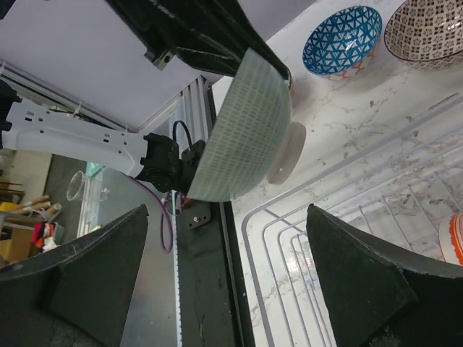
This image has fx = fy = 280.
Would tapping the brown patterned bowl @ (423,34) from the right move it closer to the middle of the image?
yes
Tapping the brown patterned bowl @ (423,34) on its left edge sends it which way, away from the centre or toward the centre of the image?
away from the centre
